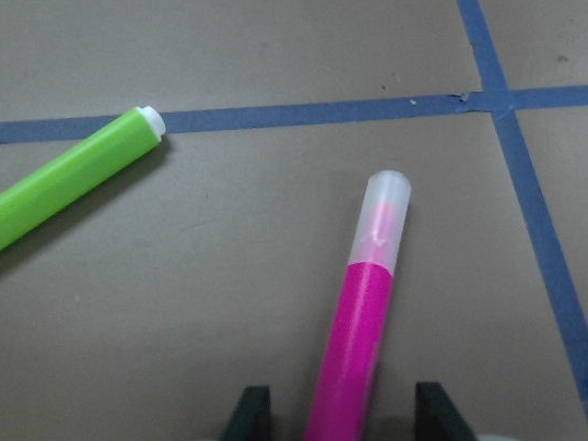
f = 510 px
Ranking the spot at pixel x=389, y=260 and the spot at pixel x=455, y=43 by depth, the farther comes out as the spot at pixel x=455, y=43.
The distance between the lens and the spot at pixel x=378, y=331 is fifteen centimetres.
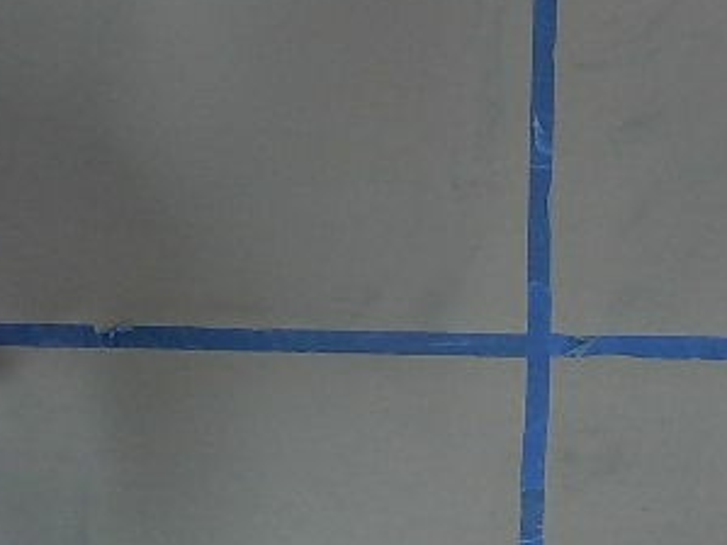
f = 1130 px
The distance between the lens and the spot at pixel x=263, y=465 is forty-nine centimetres.
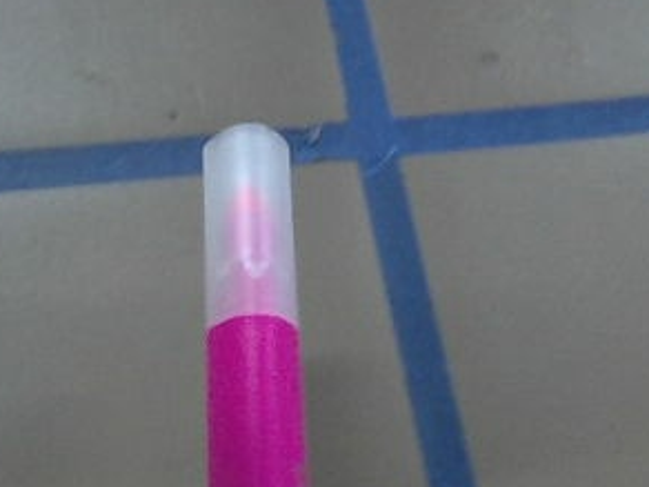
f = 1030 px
The distance between the lens and the spot at pixel x=483, y=3 is twenty-seven centimetres.
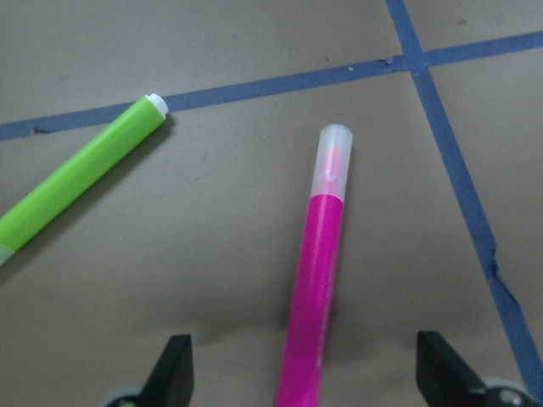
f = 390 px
The distance between the lens and the spot at pixel x=183, y=227 is eighteen centimetres.
